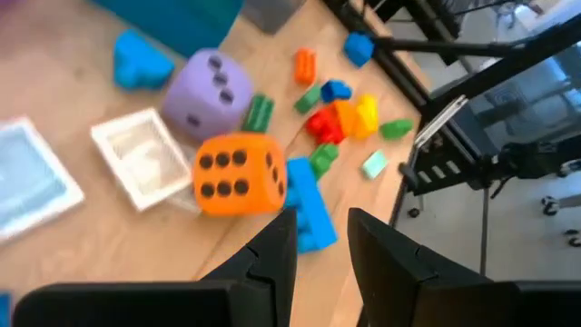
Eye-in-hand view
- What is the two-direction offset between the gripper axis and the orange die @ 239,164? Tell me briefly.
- You'd move 6.2 centimeters left and 4.0 centimeters down.
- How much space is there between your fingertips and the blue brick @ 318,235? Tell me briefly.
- 28.0 centimeters in a straight line.
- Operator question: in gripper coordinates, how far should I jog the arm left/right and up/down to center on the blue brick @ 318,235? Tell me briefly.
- You'd move 2.2 centimeters right and 15.8 centimeters down.
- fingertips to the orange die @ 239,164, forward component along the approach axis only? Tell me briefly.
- 17.1 centimeters forward.
